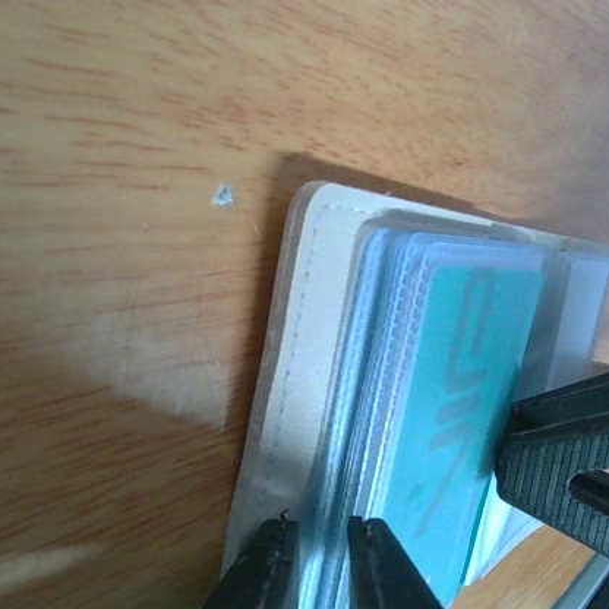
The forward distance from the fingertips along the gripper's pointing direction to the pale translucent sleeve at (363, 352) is 0.4 inches.
